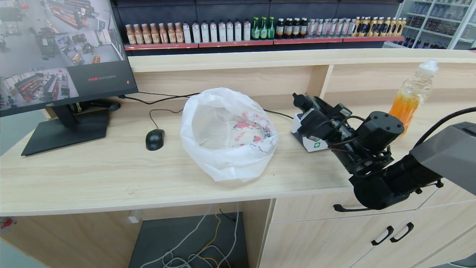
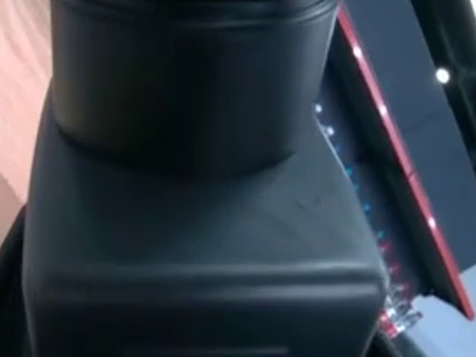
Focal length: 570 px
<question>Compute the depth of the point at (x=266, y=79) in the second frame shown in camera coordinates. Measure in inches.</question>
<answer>It's 2.5 inches away.</answer>
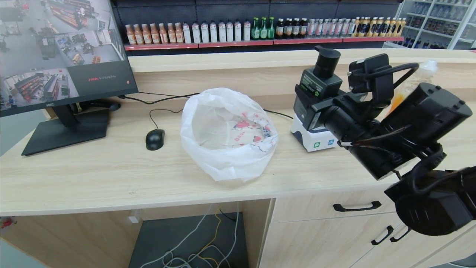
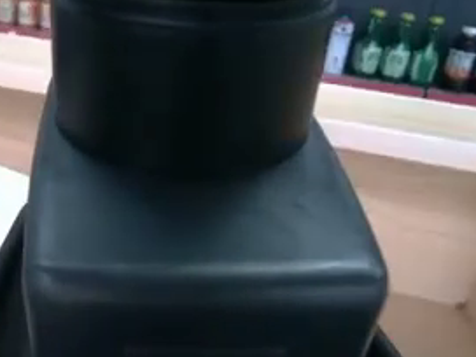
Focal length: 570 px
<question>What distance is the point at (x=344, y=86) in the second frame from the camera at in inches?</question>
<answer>The point at (x=344, y=86) in the second frame sits about 85.5 inches away.</answer>
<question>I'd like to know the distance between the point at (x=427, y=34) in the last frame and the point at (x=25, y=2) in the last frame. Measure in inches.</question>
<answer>About 47.3 inches apart.</answer>
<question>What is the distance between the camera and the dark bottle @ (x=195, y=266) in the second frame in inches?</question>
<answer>It's roughly 2.2 inches from the lens.</answer>
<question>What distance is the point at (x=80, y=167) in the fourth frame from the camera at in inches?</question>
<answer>Estimated at 2.6 inches.</answer>
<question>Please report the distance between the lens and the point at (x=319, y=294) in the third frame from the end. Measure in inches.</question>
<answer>I'd estimate 2.3 inches.</answer>
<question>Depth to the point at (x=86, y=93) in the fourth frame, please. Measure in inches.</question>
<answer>Approximately 2.5 inches.</answer>
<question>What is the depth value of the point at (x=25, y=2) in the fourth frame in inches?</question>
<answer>Roughly 69.7 inches.</answer>
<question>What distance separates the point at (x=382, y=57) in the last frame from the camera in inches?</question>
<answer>I'd say 72.6 inches.</answer>
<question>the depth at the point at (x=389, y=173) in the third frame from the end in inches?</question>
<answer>It's about 89.6 inches away.</answer>
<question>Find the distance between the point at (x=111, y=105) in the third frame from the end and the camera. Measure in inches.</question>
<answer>I'd say 2.5 inches.</answer>
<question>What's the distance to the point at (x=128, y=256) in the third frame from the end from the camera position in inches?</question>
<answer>Somewhere near 2.2 inches.</answer>
